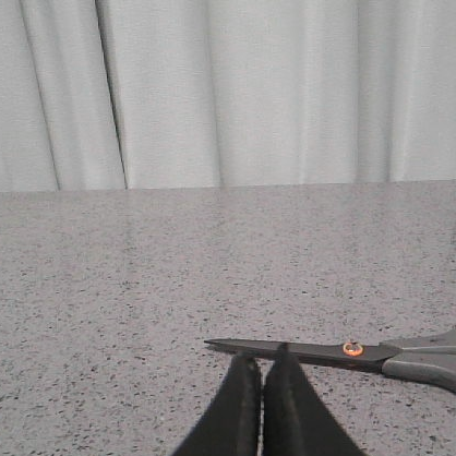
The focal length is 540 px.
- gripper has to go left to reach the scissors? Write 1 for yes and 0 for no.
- 0
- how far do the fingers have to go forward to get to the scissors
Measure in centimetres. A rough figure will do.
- The approach-axis offset between the TCP and the scissors is 14 cm.
